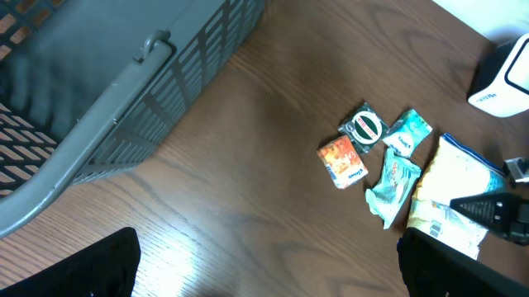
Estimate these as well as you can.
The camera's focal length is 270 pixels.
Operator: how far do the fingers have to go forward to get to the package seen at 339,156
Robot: 12.2 in
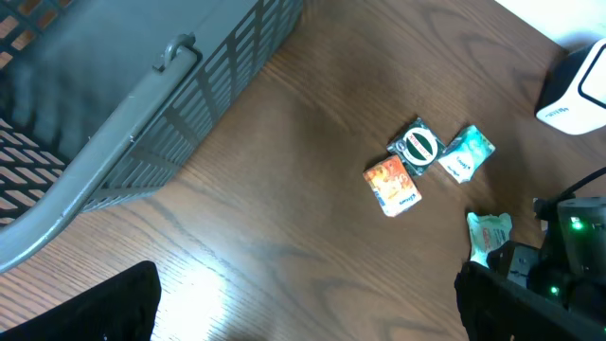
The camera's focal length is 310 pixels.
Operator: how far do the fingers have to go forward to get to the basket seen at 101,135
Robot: 3.6 in
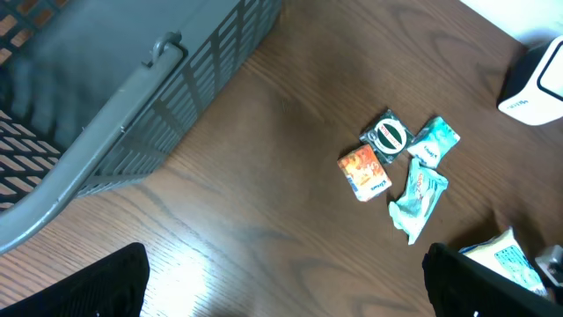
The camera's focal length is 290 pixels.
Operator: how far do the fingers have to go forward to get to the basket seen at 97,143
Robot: 2.5 in
